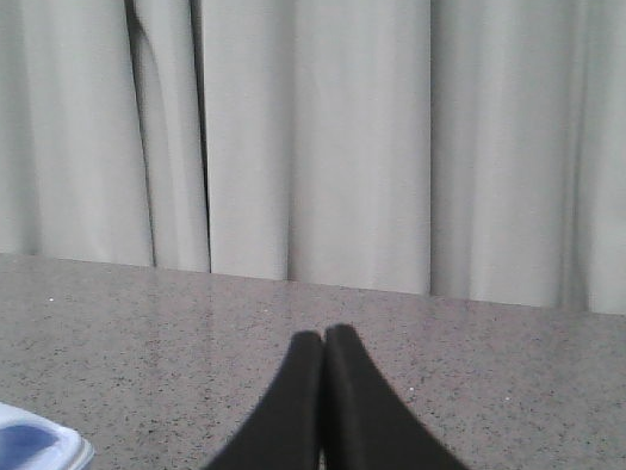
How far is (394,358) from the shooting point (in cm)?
51.3

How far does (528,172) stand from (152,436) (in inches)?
16.98

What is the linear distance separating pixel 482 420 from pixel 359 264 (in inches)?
10.78

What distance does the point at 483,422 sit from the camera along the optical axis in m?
0.425

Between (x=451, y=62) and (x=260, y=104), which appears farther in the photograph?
(x=260, y=104)

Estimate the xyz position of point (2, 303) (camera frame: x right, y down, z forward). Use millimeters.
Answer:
(-319, 70, 617)

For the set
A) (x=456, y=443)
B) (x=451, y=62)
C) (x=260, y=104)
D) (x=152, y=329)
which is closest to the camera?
(x=456, y=443)

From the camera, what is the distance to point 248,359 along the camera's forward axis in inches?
19.97

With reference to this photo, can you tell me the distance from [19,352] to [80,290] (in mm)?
143

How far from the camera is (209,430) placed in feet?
1.355

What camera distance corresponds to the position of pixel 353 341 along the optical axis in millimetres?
106

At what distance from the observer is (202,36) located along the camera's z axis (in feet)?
2.108

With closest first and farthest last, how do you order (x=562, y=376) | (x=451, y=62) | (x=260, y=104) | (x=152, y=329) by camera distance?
(x=562, y=376) → (x=152, y=329) → (x=451, y=62) → (x=260, y=104)

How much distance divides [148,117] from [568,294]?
518 mm

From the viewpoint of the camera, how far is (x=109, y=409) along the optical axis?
1.428 feet

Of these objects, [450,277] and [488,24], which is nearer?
[488,24]

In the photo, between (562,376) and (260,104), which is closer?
(562,376)

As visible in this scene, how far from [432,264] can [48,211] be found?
0.490 metres

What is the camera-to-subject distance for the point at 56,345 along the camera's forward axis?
52.8cm

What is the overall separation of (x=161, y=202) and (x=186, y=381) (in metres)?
0.298

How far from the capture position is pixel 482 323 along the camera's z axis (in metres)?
0.586

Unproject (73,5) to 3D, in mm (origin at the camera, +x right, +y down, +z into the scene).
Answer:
(-271, -260, 663)

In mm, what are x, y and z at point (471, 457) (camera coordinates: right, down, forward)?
(104, 145, 388)
